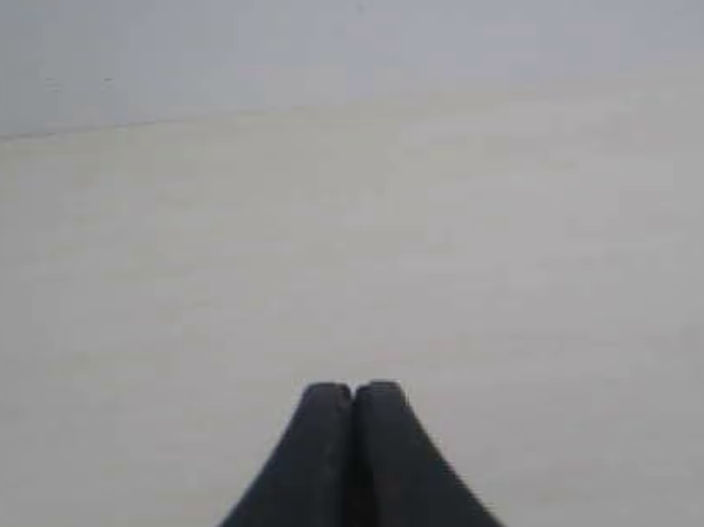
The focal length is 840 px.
Q: In terms of depth, which comes first from the camera: the spot at (273, 123) or the spot at (253, 195)?
A: the spot at (253, 195)
Q: how far away is the spot at (2, 285) from the spot at (430, 200)
A: ~28.0 cm
Q: Of the spot at (169, 81) and the spot at (544, 463), which has the smaller depth?
A: the spot at (544, 463)
